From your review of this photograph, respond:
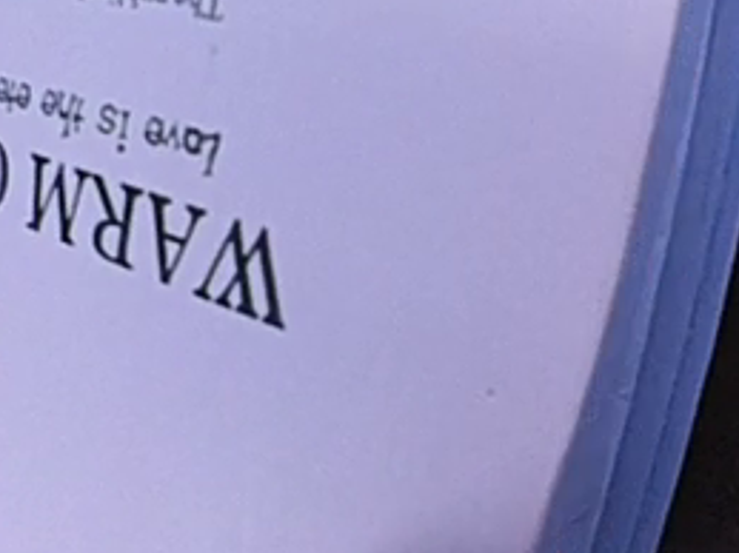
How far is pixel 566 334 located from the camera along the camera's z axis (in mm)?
80

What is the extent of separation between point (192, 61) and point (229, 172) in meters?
0.014

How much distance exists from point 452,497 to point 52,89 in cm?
7.0

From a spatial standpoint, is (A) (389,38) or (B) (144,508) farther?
(B) (144,508)

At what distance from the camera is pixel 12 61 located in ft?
0.397

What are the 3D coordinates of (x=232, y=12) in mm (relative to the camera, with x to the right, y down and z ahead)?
(-15, -28, 99)

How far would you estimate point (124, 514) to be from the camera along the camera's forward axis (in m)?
0.112

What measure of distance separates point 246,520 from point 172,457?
1.2 cm

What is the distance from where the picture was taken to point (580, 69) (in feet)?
0.260

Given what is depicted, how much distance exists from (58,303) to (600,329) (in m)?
0.069

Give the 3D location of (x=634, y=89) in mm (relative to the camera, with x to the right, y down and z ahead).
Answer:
(22, -15, 77)

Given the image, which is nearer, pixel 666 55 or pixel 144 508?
pixel 666 55

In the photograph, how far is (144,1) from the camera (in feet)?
0.349

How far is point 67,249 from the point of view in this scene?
115mm

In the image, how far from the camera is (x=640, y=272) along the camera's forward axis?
0.269 feet

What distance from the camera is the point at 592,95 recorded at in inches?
3.09

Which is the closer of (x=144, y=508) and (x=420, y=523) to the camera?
(x=420, y=523)

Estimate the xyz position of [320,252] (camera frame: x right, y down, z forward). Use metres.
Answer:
(-0.005, -0.002, 0.094)

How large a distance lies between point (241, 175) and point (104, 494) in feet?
0.145

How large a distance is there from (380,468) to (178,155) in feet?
0.133

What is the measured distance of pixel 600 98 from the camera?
78 millimetres
